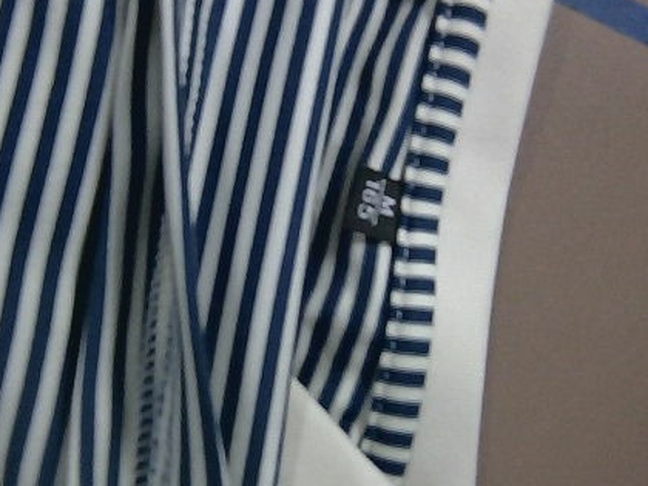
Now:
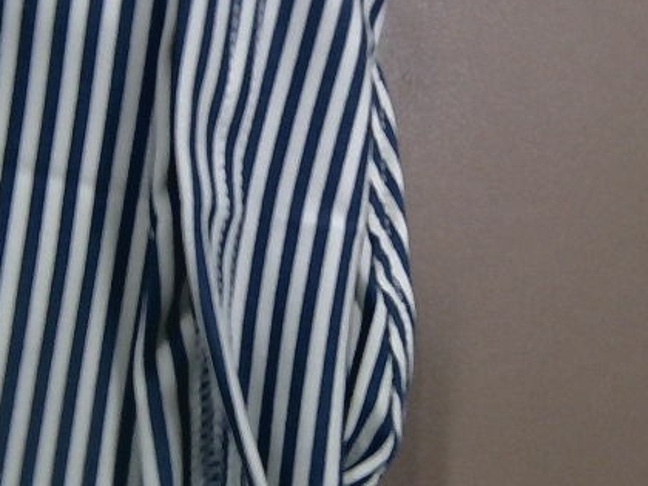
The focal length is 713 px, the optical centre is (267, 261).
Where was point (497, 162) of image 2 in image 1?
out of view
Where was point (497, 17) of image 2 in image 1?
out of view
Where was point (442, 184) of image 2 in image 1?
out of view
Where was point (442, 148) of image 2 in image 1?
out of view
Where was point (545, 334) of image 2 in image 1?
out of view
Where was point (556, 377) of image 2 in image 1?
out of view
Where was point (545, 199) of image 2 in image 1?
out of view
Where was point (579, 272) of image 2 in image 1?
out of view
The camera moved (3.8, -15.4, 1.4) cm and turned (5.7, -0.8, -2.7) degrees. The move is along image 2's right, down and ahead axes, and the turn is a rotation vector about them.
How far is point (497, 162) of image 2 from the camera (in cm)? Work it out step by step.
Match in image 1: out of view, so can't triangulate
Depth ≈ 18.5 cm
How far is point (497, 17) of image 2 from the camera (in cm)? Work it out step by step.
Match in image 1: out of view, so can't triangulate
Depth ≈ 18.9 cm
